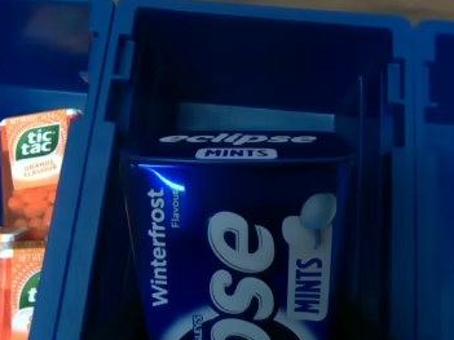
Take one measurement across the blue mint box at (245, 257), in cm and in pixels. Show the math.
Actual size ≈ 3.1 cm
Opposite edges: (135, 257), (336, 257)
Size in the image = 336 − 135 = 201 px
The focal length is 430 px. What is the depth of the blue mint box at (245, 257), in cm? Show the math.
Distance = focal length × actual size ÷ size in the image = 430 × 3.1 ÷ 201 = 6.6 cm
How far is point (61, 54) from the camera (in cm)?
17.5
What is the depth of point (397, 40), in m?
0.138
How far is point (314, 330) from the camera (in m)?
0.066
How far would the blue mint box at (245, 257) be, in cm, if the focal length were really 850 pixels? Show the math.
Distance = focal length × actual size ÷ size in the image = 850 × 3.1 ÷ 201 = 13.1 cm
